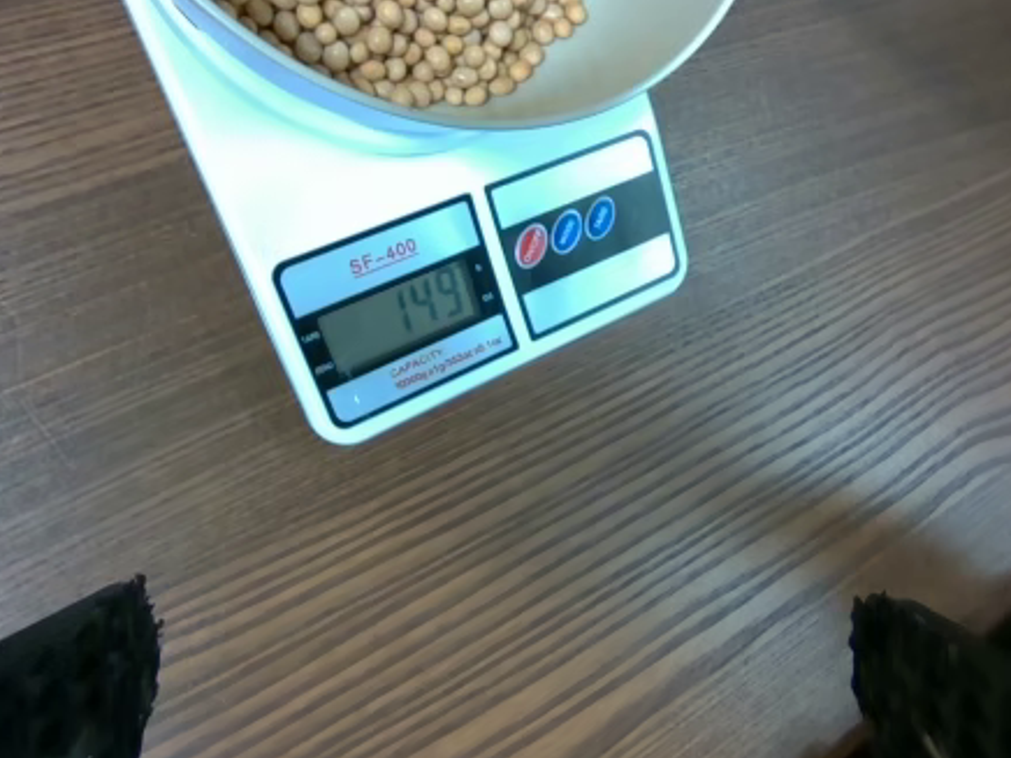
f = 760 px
- Is the display over 1 cm wide? (yes/no)
= yes
- How far should the display at (386, 325) move left/right, up/down and forward/back, in the camera's frame, to reach where the scale at (446, 249) is? Answer in cm.
= right by 1.9, then up by 2.5, then forward by 0.4
